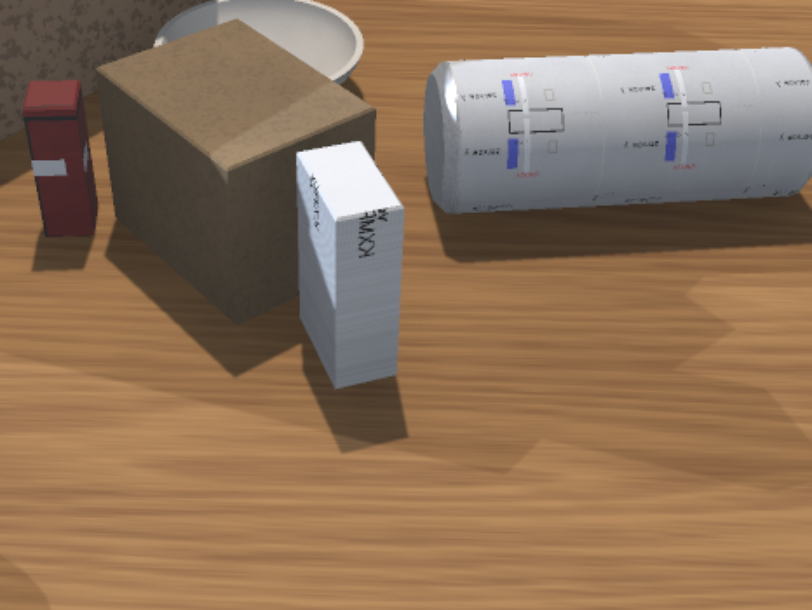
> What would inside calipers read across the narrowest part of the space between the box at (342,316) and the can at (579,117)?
around 48 mm
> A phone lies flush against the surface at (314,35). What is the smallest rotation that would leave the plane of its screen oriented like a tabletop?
around 45 degrees
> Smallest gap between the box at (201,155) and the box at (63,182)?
around 6 mm
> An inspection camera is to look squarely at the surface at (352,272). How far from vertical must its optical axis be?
around 90 degrees
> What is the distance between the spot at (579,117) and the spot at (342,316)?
around 118 mm
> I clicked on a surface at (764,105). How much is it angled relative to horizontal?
around 44 degrees
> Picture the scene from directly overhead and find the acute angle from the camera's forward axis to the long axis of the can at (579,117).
around 80 degrees
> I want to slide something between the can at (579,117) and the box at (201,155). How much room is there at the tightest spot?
around 28 mm
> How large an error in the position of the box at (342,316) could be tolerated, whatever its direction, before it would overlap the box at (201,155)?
around 9 mm
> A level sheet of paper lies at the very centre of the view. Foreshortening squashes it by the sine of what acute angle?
around 40 degrees
